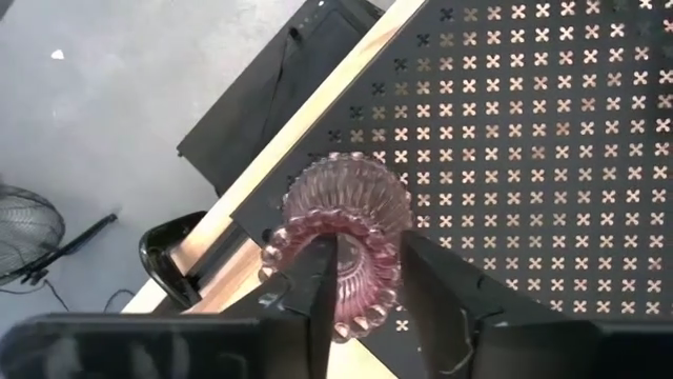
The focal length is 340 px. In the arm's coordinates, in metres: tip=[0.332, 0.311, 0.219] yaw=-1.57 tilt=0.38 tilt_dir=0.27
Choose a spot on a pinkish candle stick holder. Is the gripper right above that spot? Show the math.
Pinkish candle stick holder: at (345, 227)
Going straight down, the gripper lands at: (371, 250)
Gap right in the picture ≈ -0.008 m
Gap up in the picture ≈ 0.008 m
Picture right, in the arm's axes = (cos(yaw), sin(yaw)) = (cos(-1.57), sin(-1.57)) = (0.001, -1.000)
Picture up, in the arm's axes = (-sin(yaw), cos(yaw)) = (1.000, 0.001)
Move = gap right × picture right + gap up × picture up = -0.008 × (0.001, -1.000) + 0.008 × (1.000, 0.001) = (0.008, 0.008) m
Goal = tip + move = (0.332, 0.311) + (0.008, 0.008) = (0.340, 0.319) m
Length of the move = √(0.008² + 0.008²) = 0.011 m
Lined up (within 0.02 m)? 0.011 < 0.02, so yes
